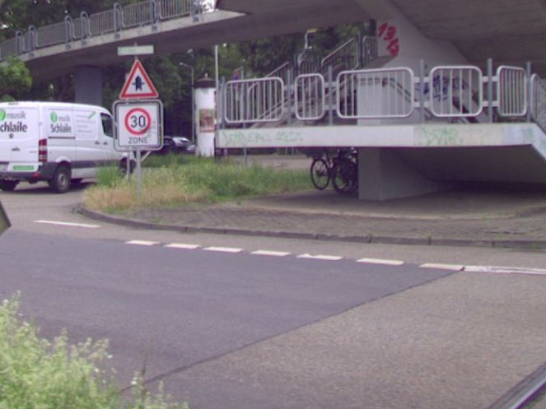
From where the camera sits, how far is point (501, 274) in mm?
8999

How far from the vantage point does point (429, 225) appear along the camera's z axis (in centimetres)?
1280

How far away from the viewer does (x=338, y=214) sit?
14.7 metres

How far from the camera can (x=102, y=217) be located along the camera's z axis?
15021 mm

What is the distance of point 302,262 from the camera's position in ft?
32.6

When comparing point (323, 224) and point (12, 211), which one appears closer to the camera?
point (323, 224)

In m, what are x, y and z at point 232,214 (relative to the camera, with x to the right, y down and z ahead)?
(-0.77, 0.16, 15.11)

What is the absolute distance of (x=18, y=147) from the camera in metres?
19.8

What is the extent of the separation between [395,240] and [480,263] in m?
1.85

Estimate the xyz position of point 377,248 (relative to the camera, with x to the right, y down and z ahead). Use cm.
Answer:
(133, 55, 1115)

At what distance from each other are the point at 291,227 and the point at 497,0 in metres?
5.90

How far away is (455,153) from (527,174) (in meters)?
1.31

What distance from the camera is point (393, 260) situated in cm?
999

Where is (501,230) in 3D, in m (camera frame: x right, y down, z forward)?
(3.19, 0.32, 12.29)

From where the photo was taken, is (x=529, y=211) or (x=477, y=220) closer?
(x=477, y=220)

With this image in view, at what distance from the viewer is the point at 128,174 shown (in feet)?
61.6

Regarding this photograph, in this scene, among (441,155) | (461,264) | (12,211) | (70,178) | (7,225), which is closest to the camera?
(461,264)

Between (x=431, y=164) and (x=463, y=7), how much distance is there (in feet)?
9.69

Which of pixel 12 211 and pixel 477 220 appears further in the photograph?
pixel 12 211

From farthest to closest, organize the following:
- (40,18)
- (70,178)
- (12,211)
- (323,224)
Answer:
(40,18) > (70,178) > (12,211) > (323,224)

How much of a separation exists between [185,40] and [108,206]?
51.9ft

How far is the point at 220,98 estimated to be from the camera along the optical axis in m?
16.8

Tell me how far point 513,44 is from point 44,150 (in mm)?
11143
